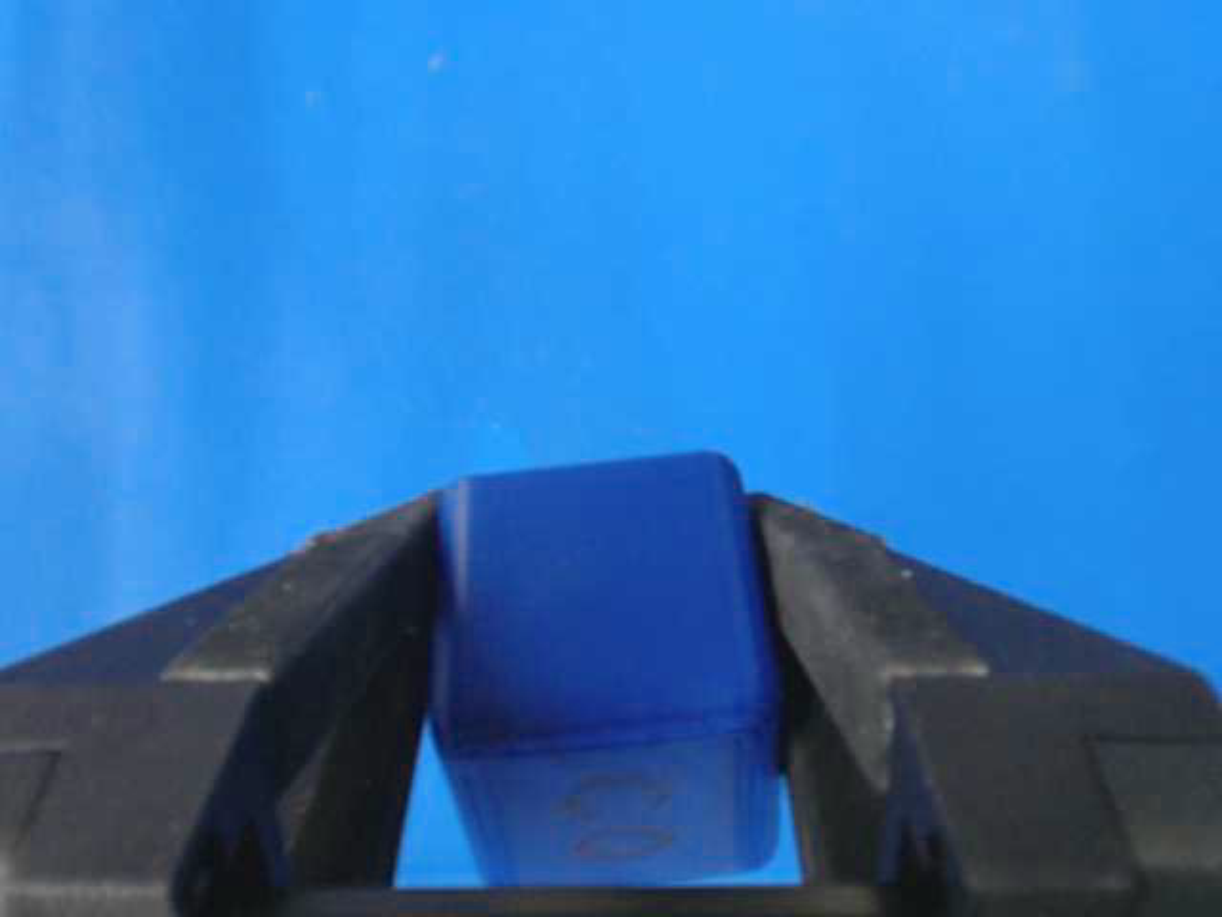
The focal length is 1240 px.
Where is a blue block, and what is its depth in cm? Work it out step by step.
Pixel: (602, 610)
Edge pixels: (432, 695), (773, 658)
Apparent size = √((773 − 432)² + (695 − 658)²) = 343 px
Actual size ≈ 3.6 cm
Distance = focal length × actual size ÷ apparent size = 1240 × 3.6 ÷ 343 = 13.0 cm
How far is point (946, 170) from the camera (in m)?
0.30
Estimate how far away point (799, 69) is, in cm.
30.2
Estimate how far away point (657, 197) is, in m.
0.29
